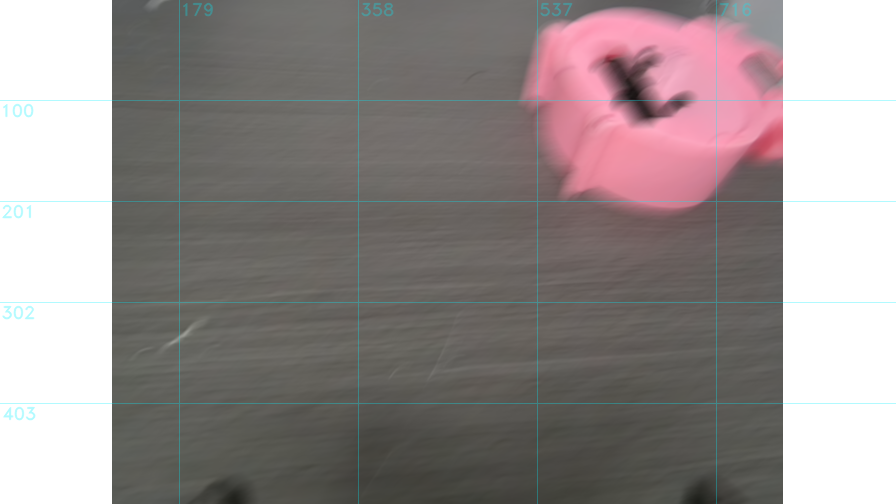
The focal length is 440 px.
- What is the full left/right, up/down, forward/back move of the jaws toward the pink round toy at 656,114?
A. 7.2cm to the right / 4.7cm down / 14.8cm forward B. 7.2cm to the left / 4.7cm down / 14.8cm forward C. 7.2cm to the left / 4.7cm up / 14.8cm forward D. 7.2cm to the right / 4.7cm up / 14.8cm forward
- D.
